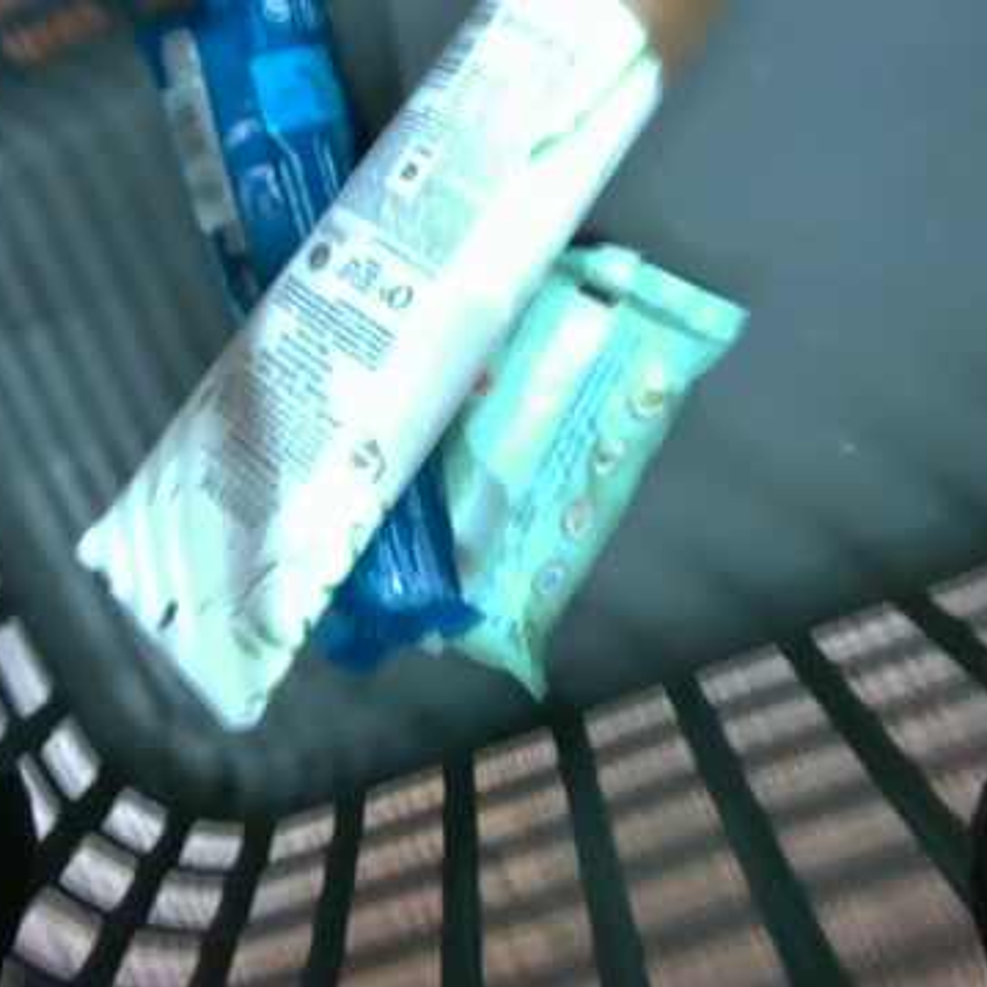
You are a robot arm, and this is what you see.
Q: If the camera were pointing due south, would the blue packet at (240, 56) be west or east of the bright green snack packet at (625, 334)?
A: east
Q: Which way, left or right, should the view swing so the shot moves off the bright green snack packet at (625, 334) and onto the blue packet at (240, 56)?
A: left
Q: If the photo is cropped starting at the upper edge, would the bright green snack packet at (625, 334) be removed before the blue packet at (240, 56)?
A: no
